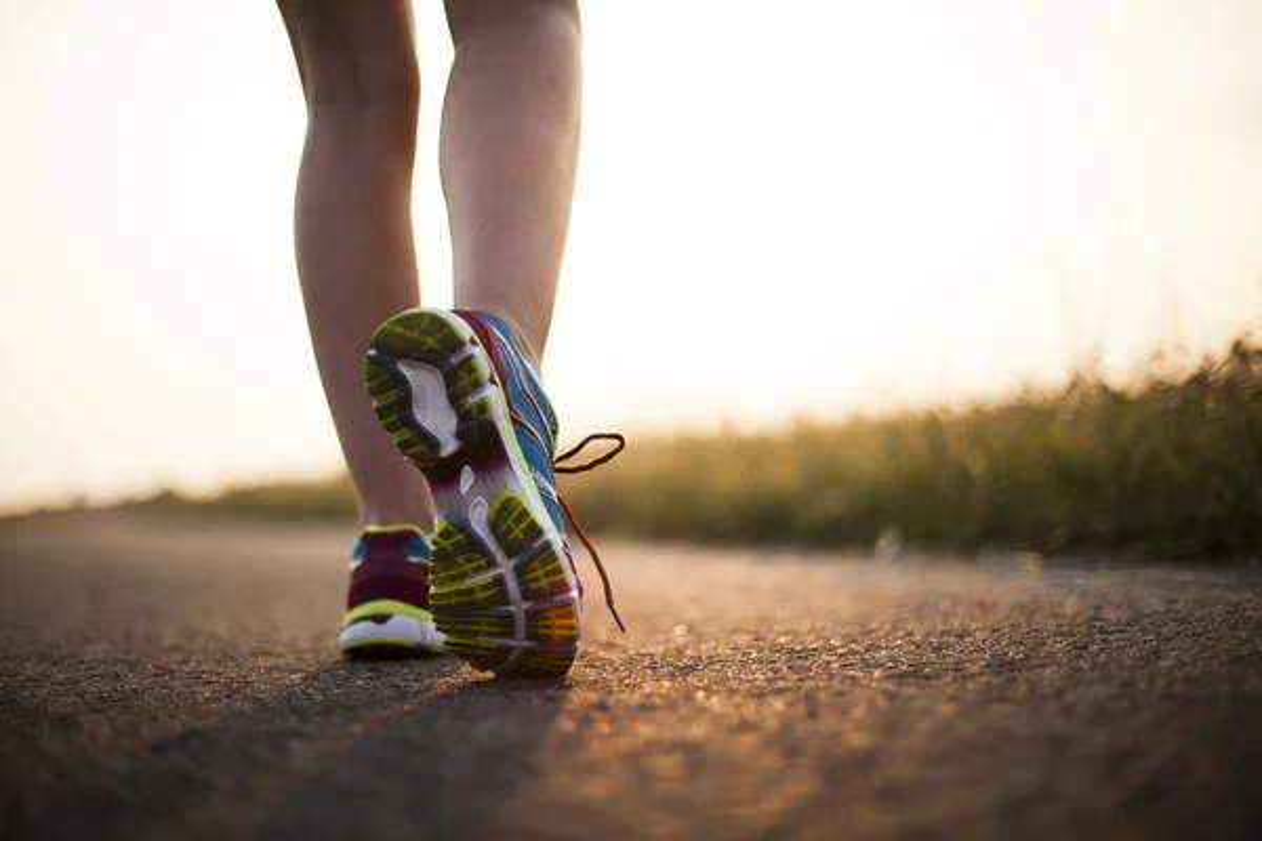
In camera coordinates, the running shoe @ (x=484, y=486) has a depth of 1135 millimeters.
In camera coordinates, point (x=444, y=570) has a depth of 1140 millimeters.
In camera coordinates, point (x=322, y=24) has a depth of 1420 millimeters.
